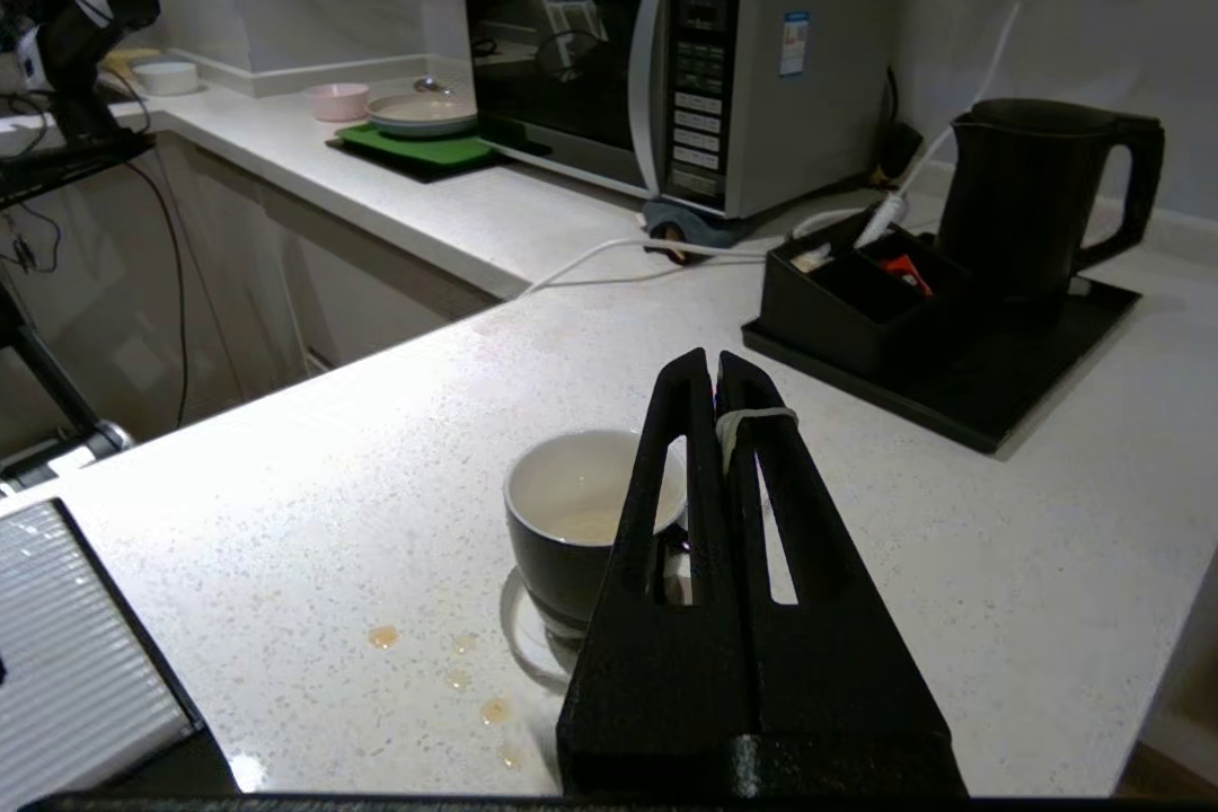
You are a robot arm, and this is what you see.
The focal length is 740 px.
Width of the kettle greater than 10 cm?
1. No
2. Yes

2. Yes

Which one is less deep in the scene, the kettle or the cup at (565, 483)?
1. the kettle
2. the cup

2. the cup

